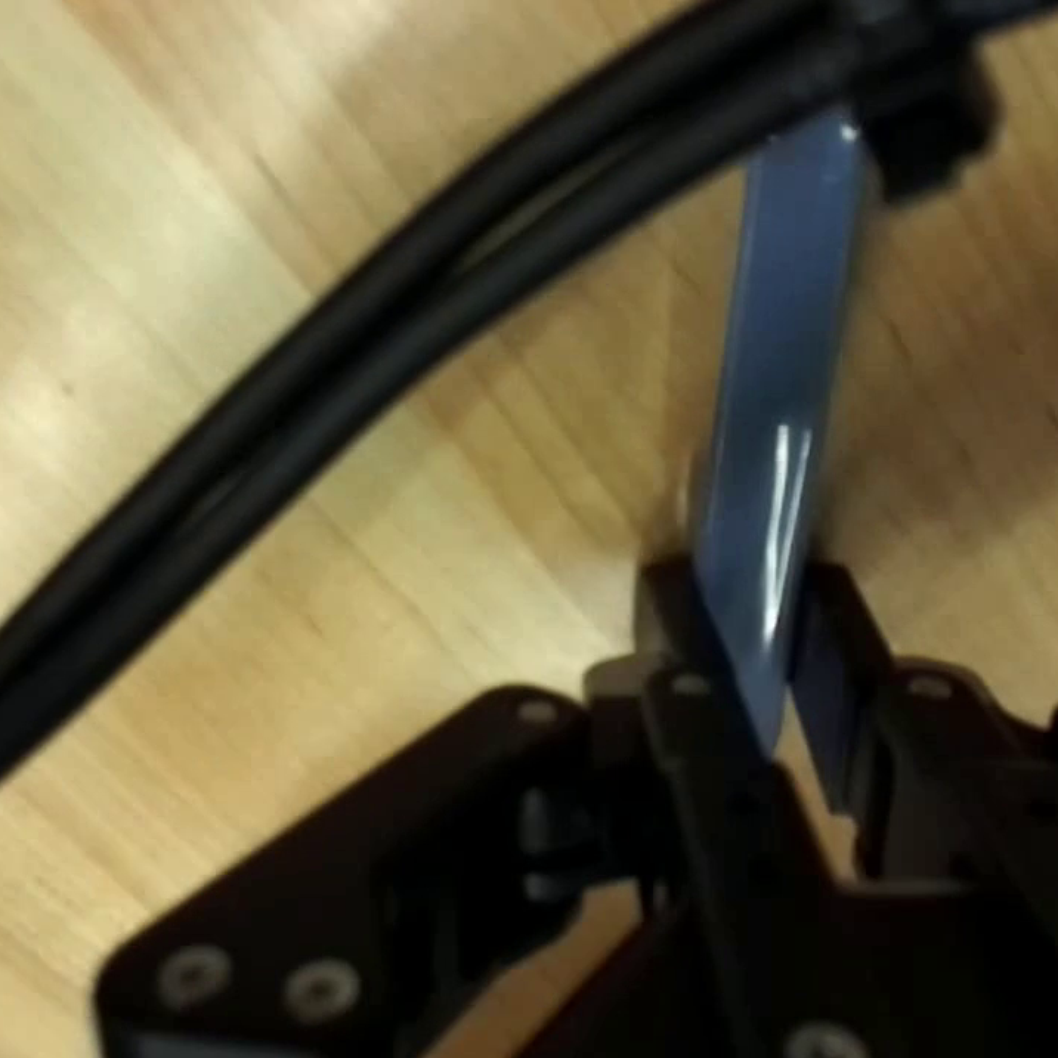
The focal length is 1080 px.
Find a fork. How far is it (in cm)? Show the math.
Position in the image: (788, 325)
Opposite edges: (714, 416), (825, 433)
Size in pixels = sqrt((825 - 714)^2 + (433 - 416)^2) = 112 px
True size ≈ 1.6 cm
Depth = focal length * true size / size in pixels = 1080 * 1.6 / 112 = 15.4 cm
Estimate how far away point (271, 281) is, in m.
0.163
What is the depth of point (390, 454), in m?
0.172
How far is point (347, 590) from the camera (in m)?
0.181
